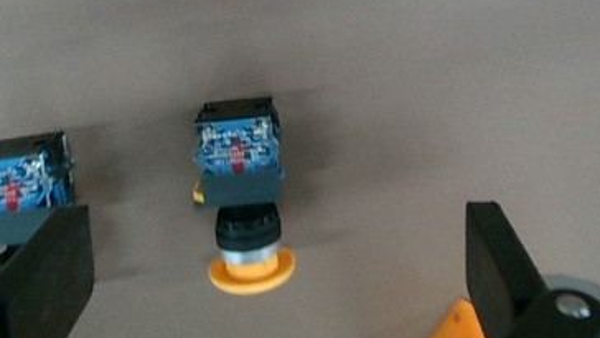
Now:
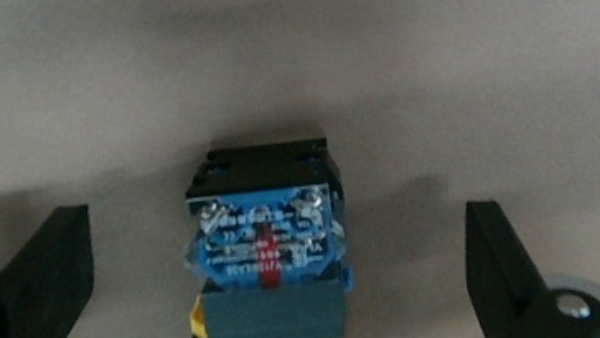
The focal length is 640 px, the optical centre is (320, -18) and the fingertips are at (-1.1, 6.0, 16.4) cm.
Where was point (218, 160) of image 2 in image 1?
[210, 107]
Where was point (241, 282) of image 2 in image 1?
[223, 169]
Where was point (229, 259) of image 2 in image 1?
[217, 156]
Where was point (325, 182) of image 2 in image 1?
[269, 116]
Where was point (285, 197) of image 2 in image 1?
[247, 123]
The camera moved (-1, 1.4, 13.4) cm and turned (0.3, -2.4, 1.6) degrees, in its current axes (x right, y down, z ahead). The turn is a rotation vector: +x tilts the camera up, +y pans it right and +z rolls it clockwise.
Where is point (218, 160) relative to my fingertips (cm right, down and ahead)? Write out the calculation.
Match in image 1: (210, 107)
Lens distortion: small
With the camera's turn undone = (210, 107) rotated by (-0.3, 2.4, -1.6) degrees = (241, 112)
Parallax in y = 112 - 160 = -48 px
Pixels from centre = 112 - (-18) = 130 px
Depth = (focal length * move down - pixels from centre * move ahead) / parallax = (640 * 1.4 - 130 * 13.4) / (-48) = (896 - 1742) / (-48) = -846 / (-48) = 17.6 cm
Right of the camera = (x - centre x) * depth / focal length = (218 - 320) * 17.6 / 640 = -2.8 cm
Down from the camera = (y - centre y) * depth / focal length = (160 - (-18)) * 17.6 / 640 = 4.9 cm
From the fingertips = (right, down, depth) - fingertips = (-2.8, 4.9, 17.6) - (-1.1, 6.0, 16.4) = (-1.7, -1.1, 1.2) cm
Between the fingers? maybe
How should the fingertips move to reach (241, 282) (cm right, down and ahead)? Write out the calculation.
Match in image 1: (223, 169)
Lens distortion: small
With the camera's turn undone = (223, 169) rotated by (-0.3, 2.4, -1.6) degrees = (255, 174)
Parallax in y = 174 - 282 = -108 px
Pixels from centre = 174 - (-18) = 192 px
Depth = (focal length * move down - pixels from centre * move ahead) / parallax = (640 * 1.4 - 192 * 13.4) / (-108) = (896 - 2572.8) / (-108) = -1676.8 / (-108) = 15.5 cm
Right of the camera = (x - centre x) * depth / focal length = (241 - 320) * 15.5 / 640 = -1.9 cm
Down from the camera = (y - centre y) * depth / focal length = (282 - (-18)) * 15.5 / 640 = 7.3 cm
From the fingertips = (right, down, depth) - fingertips = (-1.9, 7.3, 15.5) - (-1.1, 6.0, 16.4) = (-0.8, 1.3, -0.9) cm
Between the fingers? maybe
